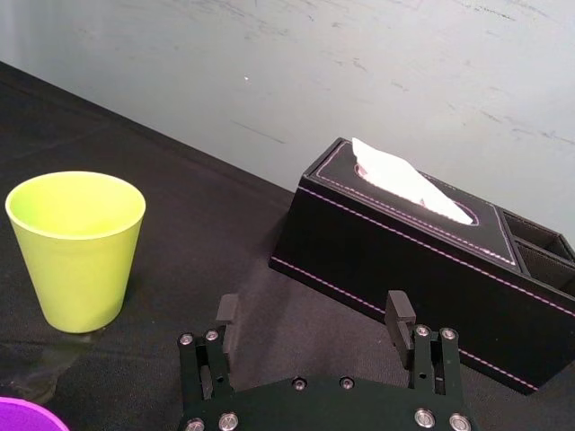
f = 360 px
### need distance the surface at x=244, y=205 to the surface at x=490, y=273
Roughly is fine.
Somewhere around 241mm.

### In three-dimensional space, how far apart are the surface at x=391, y=259 and the surface at x=121, y=31? Roughly is fine.
Estimated: 733mm.

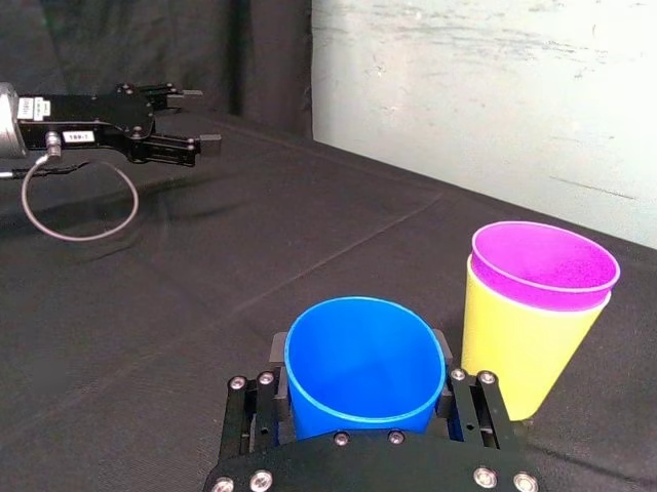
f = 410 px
### need distance the surface at x=158, y=476 to the surface at x=552, y=128
Roughly is fine.
Somewhere around 695mm.

### In three-dimensional space, how far apart are the surface at x=160, y=253 and the surface at x=284, y=299? Roughly is fine.
Estimated: 132mm.

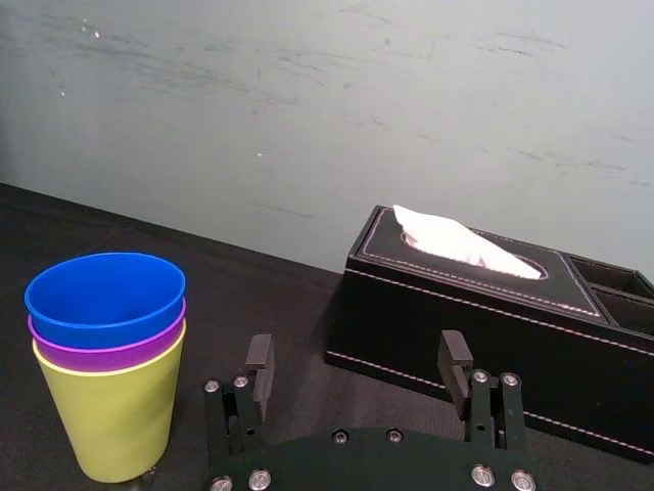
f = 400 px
### need distance the surface at x=134, y=355 to the surface at x=235, y=125
Roughly is fine.
Somewhere around 584mm.

### In three-dimensional space, how far apart are the surface at x=56, y=232 and the surface at x=197, y=48? Roughly is fine.
Estimated: 392mm.

